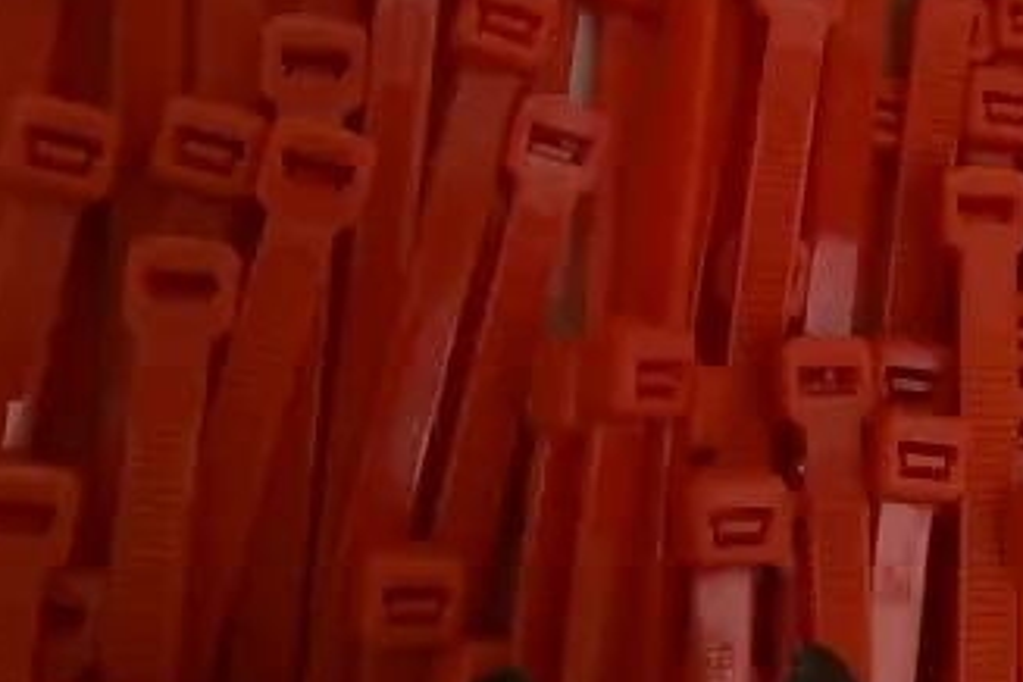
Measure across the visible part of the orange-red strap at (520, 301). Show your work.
Actual size ≈ 4.3 cm
Opposite edges: (462, 558), (566, 101)
Apparent size = sqrt((566 - 462)^2 + (558 - 101)^2) = 469 px
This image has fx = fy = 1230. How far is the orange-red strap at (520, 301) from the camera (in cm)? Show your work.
Distance = focal length * actual size / apparent size = 1230 * 4.3 / 469 = 11.3 cm
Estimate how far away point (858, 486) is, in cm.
11.6
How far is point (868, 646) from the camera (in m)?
0.114
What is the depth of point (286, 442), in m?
0.107
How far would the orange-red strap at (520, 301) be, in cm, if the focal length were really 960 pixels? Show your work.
Distance = focal length * actual size / apparent size = 960 * 4.3 / 469 = 8.8 cm
